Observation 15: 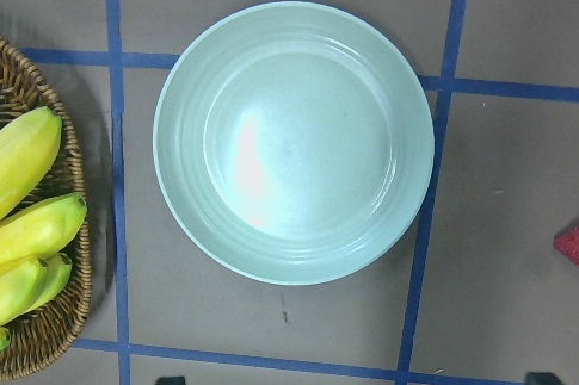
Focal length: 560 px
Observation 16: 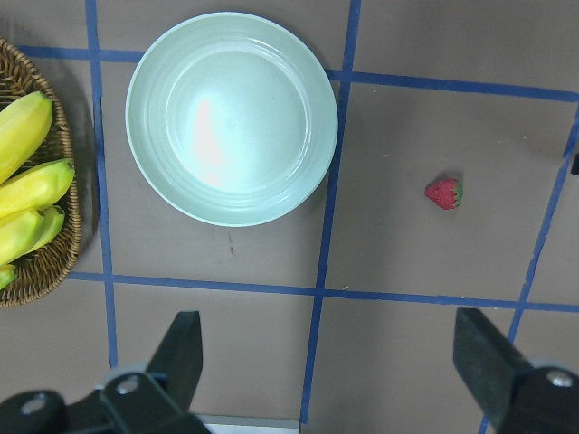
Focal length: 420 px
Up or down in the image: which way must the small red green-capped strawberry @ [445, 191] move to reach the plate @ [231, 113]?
Up
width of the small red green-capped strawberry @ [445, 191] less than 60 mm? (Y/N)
Y
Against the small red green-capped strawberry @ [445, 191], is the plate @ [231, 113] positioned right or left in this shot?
Left
